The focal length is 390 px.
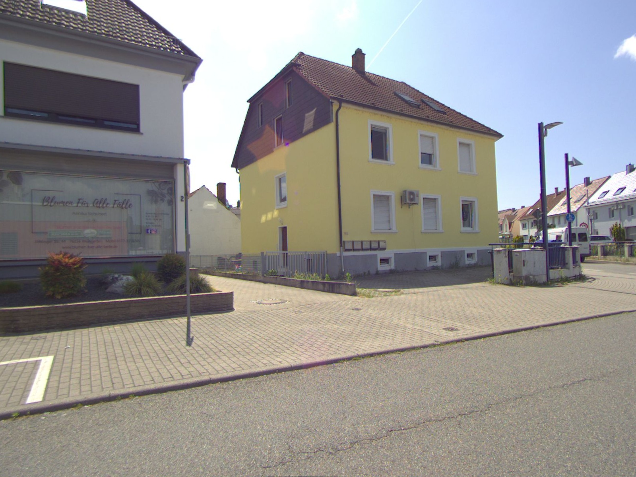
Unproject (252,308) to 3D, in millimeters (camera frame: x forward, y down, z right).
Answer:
(8357, 1443, -1412)

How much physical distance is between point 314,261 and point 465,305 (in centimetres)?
955

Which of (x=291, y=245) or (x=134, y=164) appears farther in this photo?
(x=291, y=245)

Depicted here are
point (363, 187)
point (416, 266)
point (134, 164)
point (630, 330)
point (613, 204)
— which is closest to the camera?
point (630, 330)

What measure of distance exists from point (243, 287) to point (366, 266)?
6.75 meters

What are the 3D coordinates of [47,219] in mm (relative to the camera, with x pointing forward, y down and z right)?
(10424, -490, -7371)

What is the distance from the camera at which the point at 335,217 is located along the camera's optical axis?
1633 cm

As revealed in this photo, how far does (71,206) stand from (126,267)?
3.11 m

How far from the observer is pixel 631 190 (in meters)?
55.7

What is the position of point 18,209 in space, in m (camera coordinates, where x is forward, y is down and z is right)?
(10.08, -0.74, -7.89)

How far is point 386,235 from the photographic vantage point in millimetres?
17979

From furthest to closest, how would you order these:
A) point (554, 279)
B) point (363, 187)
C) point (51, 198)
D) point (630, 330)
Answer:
point (363, 187) → point (554, 279) → point (51, 198) → point (630, 330)

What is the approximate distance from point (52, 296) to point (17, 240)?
13.6 feet

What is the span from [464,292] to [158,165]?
9620 millimetres

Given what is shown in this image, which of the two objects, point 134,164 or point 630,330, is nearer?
point 630,330

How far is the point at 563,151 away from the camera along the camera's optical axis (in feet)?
64.5

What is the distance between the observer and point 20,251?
33.1 ft

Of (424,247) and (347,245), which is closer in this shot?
(347,245)

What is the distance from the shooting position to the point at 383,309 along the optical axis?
8.13 metres

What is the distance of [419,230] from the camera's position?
19.2 metres

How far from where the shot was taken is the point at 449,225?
805 inches

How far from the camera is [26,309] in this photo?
256 inches

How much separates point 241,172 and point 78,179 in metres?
13.7
